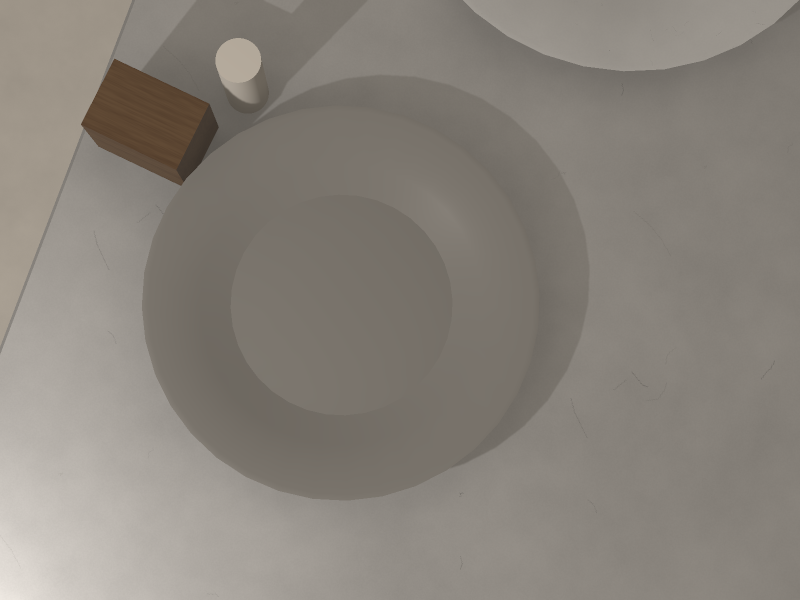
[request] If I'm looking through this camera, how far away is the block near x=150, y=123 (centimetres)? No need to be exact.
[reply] 79
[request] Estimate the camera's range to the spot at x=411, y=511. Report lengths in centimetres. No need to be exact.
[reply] 82
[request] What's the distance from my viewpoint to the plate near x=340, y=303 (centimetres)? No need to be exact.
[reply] 83
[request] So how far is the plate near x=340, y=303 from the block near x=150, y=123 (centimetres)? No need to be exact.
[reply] 14
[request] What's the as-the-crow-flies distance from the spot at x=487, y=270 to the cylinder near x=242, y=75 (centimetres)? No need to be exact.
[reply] 17
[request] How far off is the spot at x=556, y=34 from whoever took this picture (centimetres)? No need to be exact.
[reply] 84
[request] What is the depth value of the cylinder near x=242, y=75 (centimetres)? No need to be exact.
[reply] 78
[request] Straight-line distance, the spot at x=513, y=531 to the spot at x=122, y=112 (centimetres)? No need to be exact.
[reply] 30
